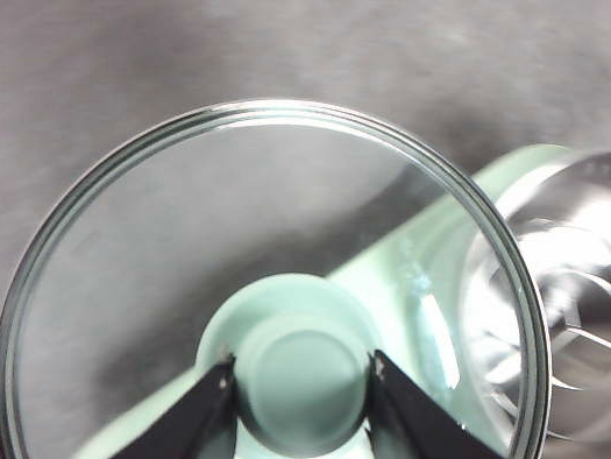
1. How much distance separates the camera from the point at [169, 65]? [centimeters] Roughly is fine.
38
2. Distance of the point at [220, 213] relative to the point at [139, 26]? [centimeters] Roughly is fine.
15
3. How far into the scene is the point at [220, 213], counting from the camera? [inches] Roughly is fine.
14
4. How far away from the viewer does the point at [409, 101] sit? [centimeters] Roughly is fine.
39
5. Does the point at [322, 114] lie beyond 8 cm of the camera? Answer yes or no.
yes
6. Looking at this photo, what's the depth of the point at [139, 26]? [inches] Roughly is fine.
15
